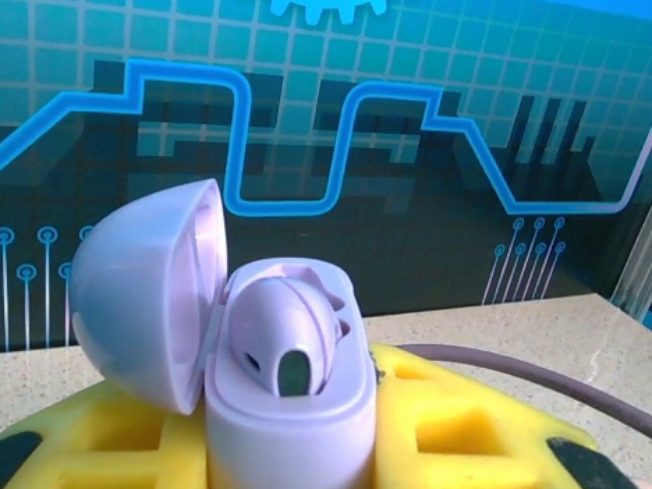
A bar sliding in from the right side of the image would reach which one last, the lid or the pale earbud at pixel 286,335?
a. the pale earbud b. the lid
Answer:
b
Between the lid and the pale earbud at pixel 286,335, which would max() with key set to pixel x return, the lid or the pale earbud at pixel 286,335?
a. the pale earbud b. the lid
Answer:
a
